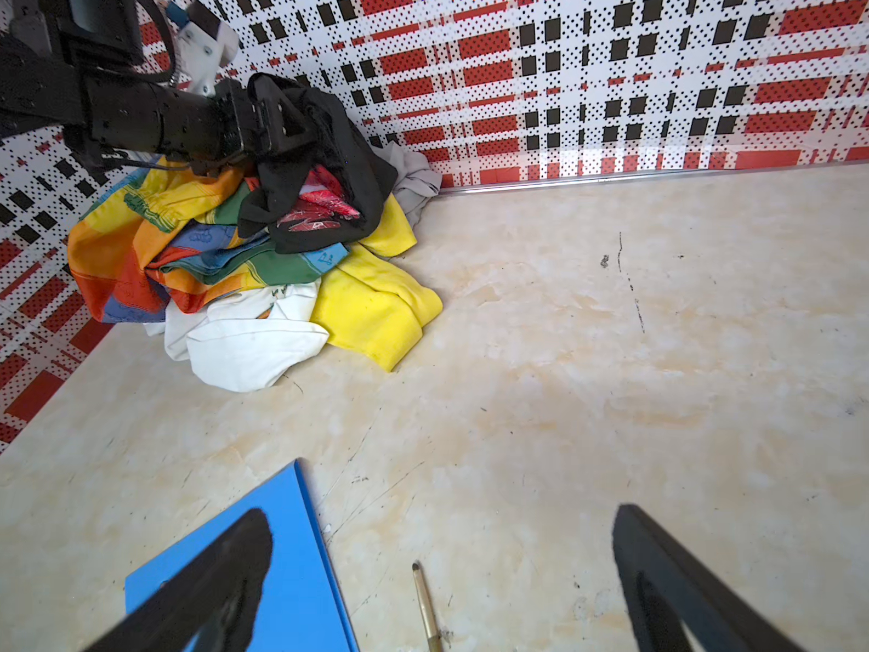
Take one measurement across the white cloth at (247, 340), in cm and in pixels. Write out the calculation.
Actual size ~ 19.9 cm
Opposite edges: (166, 352), (325, 330)
Size in pixels = sqrt((325 - 166)**2 + (352 - 330)**2) = 161 px
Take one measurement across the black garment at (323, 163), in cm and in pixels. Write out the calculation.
Actual size ~ 16.8 cm
Opposite edges: (305, 251), (338, 99)
Size in pixels = sqrt((338 - 305)**2 + (251 - 99)**2) = 156 px
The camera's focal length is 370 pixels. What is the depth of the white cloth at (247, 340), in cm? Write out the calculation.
Depth = focal length * actual size / size in pixels = 370 * 19.9 / 161 = 45.7 cm
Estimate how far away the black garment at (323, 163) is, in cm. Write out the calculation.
Depth = focal length * actual size / size in pixels = 370 * 16.8 / 156 = 39.8 cm
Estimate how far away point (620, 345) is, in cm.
36.2
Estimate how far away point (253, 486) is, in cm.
36.4
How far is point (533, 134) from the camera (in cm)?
55.6
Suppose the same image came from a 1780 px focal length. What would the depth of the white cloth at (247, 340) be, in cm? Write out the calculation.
Depth = focal length * actual size / size in pixels = 1780 * 19.9 / 161 = 220.0 cm
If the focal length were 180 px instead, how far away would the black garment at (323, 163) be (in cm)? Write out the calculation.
Depth = focal length * actual size / size in pixels = 180 * 16.8 / 156 = 19.4 cm
